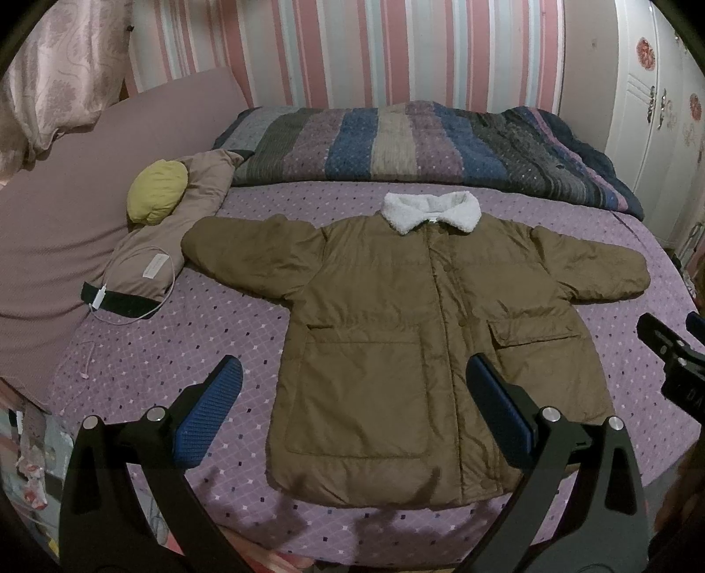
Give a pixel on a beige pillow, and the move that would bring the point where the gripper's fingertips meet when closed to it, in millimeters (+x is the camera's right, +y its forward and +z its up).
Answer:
(163, 246), offset (-559, 537, 143)

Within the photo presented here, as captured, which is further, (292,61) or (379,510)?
(292,61)

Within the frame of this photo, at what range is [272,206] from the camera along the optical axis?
848 millimetres

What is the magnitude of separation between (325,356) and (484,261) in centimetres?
40.3

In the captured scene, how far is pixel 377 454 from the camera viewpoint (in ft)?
1.043

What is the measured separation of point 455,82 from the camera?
4.332 feet

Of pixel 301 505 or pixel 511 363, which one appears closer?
pixel 301 505

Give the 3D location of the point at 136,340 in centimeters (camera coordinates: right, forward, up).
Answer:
(-53.4, 51.0, -14.3)

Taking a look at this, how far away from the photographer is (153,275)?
599 mm

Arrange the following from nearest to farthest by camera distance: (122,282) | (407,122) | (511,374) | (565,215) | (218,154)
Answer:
(511,374) → (122,282) → (565,215) → (218,154) → (407,122)

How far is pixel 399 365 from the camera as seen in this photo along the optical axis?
41.7 cm

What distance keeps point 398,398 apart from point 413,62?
5.940ft

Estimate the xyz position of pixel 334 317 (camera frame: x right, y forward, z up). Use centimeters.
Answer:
(-3.3, 49.9, -6.4)

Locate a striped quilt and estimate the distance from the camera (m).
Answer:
[418, 150], 0.881 m

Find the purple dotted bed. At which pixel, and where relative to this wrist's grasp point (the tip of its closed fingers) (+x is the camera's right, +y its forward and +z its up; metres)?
[185,352], offset (-0.352, 0.358, -0.113)

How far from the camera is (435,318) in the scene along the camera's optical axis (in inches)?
18.45

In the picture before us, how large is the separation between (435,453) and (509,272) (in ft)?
1.351

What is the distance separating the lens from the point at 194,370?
46.1 centimetres

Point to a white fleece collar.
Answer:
[430,212]

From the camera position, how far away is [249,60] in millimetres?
1271

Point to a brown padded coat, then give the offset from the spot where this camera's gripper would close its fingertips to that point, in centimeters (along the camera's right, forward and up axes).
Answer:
(396,335), offset (7.5, 32.6, -5.4)

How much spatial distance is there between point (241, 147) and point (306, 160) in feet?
1.045

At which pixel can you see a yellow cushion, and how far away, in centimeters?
[156, 191], 71.8 centimeters
